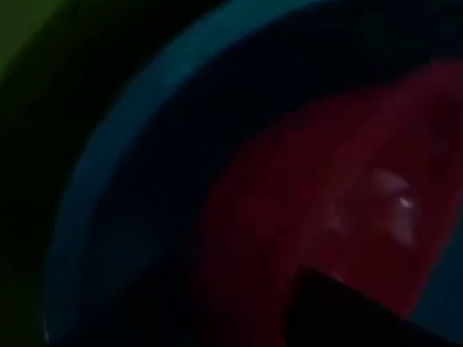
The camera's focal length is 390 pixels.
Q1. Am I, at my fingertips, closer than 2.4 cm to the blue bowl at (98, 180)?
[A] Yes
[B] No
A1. B

